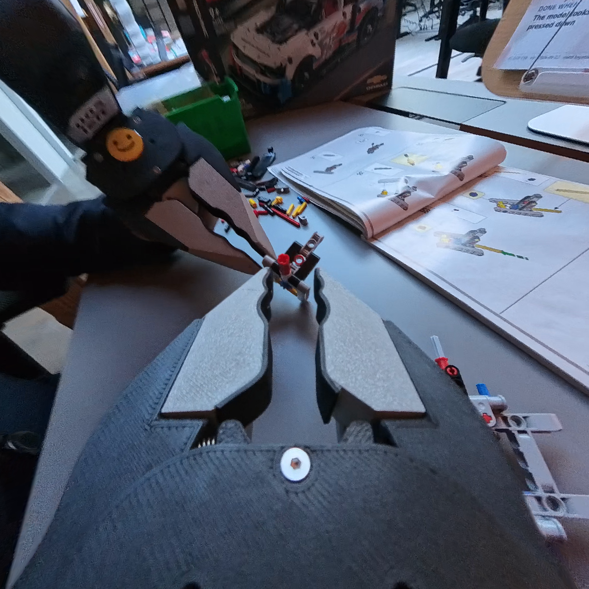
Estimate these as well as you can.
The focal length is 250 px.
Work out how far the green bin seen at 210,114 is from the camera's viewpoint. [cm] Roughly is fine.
44 centimeters
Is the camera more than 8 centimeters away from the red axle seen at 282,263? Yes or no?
Yes
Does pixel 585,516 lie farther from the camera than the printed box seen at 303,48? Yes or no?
No
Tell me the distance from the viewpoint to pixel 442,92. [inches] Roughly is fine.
19 inches
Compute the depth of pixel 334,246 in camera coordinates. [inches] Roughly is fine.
11 inches
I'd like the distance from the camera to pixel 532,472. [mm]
114 millimeters
